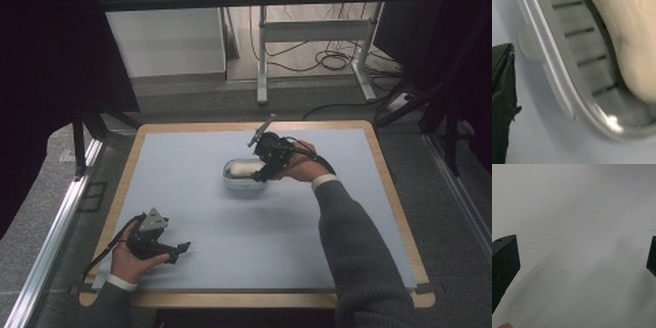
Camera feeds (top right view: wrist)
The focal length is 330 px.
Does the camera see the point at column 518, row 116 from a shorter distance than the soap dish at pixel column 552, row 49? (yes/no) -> No.
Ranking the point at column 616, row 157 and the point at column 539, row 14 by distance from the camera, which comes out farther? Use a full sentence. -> Of the point at column 616, row 157 and the point at column 539, row 14, the more remote from the camera is the point at column 616, row 157.
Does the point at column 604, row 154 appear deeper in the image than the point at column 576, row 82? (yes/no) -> Yes.
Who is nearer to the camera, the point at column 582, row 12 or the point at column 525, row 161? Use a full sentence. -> Weighing the point at column 582, row 12 against the point at column 525, row 161 for camera distance, the nearer is the point at column 582, row 12.
